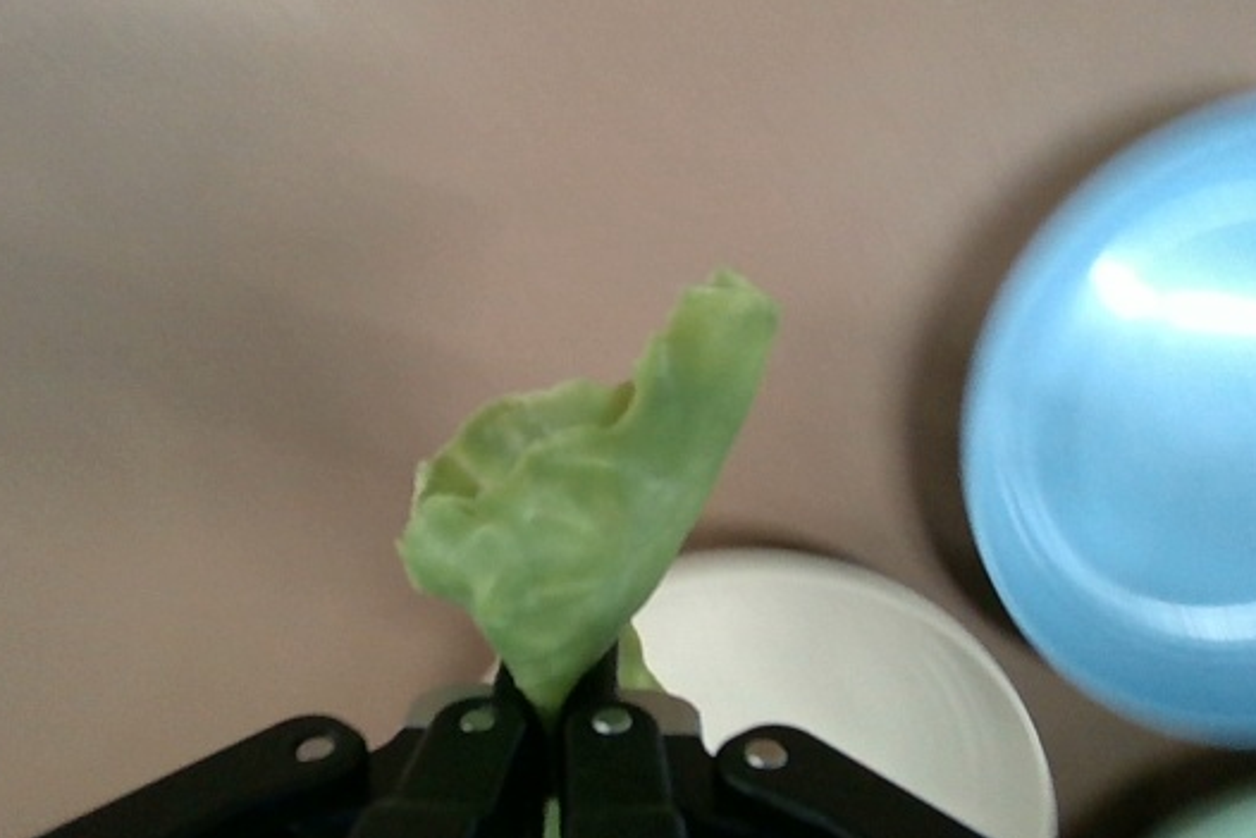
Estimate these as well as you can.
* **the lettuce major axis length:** 6.9 cm.
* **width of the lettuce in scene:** 3.6 cm.
